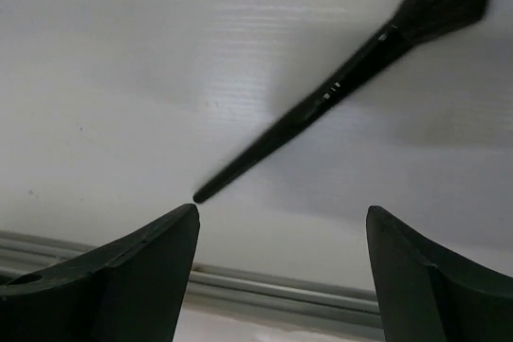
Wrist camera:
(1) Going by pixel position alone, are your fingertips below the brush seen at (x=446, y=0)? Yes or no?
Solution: Yes.
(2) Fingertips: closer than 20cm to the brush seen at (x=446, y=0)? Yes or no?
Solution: Yes.
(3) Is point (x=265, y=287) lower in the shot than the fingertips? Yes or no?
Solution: Yes.
